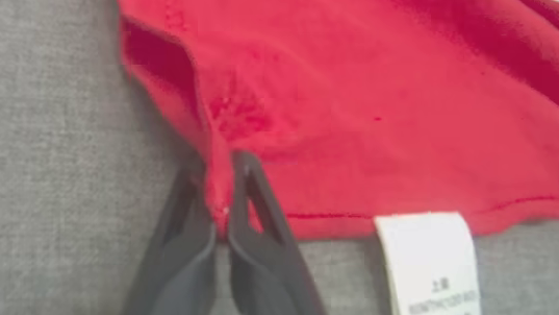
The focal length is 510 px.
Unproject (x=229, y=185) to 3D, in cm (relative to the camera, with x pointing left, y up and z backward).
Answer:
(0.9, -0.5, -9.5)

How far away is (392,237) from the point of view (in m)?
0.12

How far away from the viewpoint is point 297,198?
0.388 ft

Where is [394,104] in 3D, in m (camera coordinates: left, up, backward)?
(-0.032, 0.015, -0.147)

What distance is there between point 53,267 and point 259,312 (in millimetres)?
43

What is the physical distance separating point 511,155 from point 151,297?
124 mm

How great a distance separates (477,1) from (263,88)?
0.287 ft

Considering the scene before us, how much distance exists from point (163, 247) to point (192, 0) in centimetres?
7.1

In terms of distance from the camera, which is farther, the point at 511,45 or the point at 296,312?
the point at 511,45

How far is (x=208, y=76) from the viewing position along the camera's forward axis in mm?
113

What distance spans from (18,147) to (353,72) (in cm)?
9.0

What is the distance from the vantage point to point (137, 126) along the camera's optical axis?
0.11m

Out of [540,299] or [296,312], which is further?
[540,299]

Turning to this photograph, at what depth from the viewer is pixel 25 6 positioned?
111mm

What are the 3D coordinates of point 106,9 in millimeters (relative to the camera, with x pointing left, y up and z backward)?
(43, 37, -122)

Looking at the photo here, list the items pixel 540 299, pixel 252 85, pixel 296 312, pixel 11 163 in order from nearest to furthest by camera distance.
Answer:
pixel 296 312
pixel 11 163
pixel 252 85
pixel 540 299

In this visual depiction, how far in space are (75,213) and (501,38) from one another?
14.2 centimetres

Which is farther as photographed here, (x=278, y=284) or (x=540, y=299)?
(x=540, y=299)

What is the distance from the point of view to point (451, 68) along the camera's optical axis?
0.17 m

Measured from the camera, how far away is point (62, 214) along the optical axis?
3.79 inches

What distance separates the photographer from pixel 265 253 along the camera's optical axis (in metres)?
0.08

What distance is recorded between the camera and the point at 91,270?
0.312 feet

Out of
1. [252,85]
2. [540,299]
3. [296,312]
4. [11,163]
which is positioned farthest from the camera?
[540,299]
